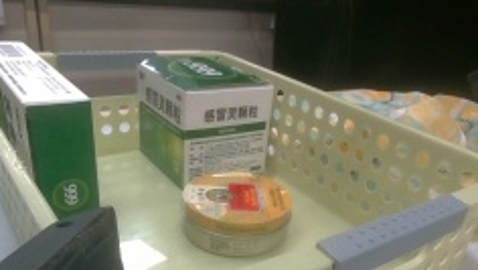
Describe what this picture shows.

A pale yellow-green plastic basket with round holes holds a round tin with an orange lid and green and white boxes, with a patterned cloth behind it.

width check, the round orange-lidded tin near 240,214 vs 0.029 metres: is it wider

yes

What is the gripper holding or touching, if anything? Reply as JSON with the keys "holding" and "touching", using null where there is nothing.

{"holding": null, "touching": null}

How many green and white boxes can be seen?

Two

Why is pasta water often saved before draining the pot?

Its starch helps thicken sauce

